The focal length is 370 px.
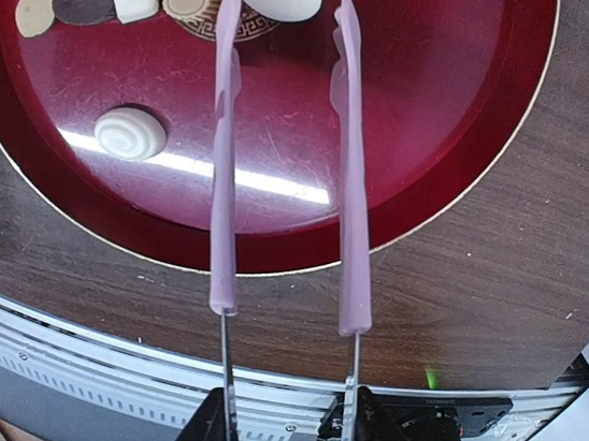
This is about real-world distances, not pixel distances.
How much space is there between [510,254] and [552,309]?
91mm

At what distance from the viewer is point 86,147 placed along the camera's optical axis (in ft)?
0.584

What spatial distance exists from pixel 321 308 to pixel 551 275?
6.96 inches

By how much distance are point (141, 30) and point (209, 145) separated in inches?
2.70

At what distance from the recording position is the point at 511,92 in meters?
0.150

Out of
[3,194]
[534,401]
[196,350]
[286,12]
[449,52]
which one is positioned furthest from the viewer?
[534,401]

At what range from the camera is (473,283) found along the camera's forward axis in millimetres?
228

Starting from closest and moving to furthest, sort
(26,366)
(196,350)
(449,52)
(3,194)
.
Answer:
1. (449,52)
2. (3,194)
3. (196,350)
4. (26,366)

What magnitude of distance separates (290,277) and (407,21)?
0.521 feet

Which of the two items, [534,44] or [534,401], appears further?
[534,401]

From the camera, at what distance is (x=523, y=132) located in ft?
0.573

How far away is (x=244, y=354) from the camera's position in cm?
26.3

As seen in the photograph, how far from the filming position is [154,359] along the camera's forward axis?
0.272 meters

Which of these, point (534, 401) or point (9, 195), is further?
point (534, 401)

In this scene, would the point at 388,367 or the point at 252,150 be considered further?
the point at 388,367

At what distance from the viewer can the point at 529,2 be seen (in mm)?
128

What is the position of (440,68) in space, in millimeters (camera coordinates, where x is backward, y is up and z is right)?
(-158, 74, 72)

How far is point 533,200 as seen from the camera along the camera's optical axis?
0.196 metres

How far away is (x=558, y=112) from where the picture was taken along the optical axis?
0.548 ft

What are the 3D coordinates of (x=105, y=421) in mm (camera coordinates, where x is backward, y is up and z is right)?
(-333, -230, -211)

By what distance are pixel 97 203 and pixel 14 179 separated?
0.250 ft

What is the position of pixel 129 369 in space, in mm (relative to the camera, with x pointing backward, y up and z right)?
(-281, -133, -144)

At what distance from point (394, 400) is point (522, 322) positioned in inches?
5.12
